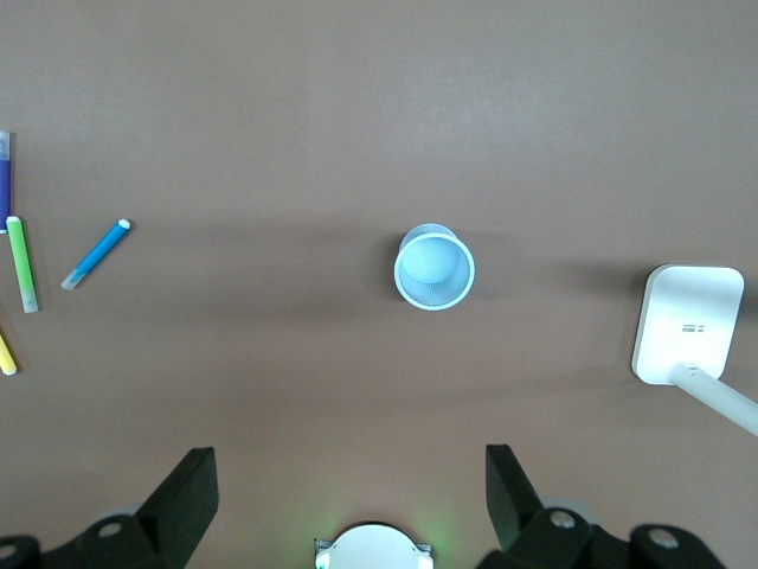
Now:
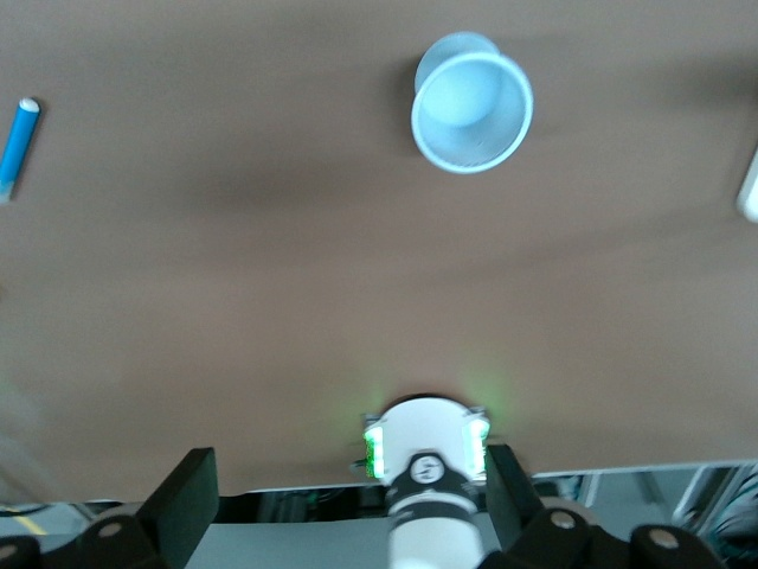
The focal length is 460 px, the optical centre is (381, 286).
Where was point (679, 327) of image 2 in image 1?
[601, 477]
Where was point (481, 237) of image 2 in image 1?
[437, 371]
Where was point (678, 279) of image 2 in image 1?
[595, 429]
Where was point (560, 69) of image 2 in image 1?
[498, 255]
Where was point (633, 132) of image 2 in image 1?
[549, 305]
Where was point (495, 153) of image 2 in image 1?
[449, 299]
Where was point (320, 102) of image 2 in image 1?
[330, 253]
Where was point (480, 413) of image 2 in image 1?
[425, 551]
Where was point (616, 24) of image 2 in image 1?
[533, 233]
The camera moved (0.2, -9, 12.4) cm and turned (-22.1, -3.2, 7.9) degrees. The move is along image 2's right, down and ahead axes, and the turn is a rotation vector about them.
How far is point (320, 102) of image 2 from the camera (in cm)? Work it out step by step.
Match in image 1: (330, 253)
Lens distortion: small
Without the rotation = (330, 253) rotated by (22.1, 3.2, -7.9) degrees = (334, 68)
Shift in y = 68 - 102 = -34 px
Pixels from centre = 68 - 286 = -218 px
Depth = (focal length × move down - pixels from centre × move ahead) / shift = (460 × (-9) - (-218) × 12.4) / (-34) = (-4140 - (-2703.2)) / (-34) = -1436.8 / (-34) = 42.3 cm
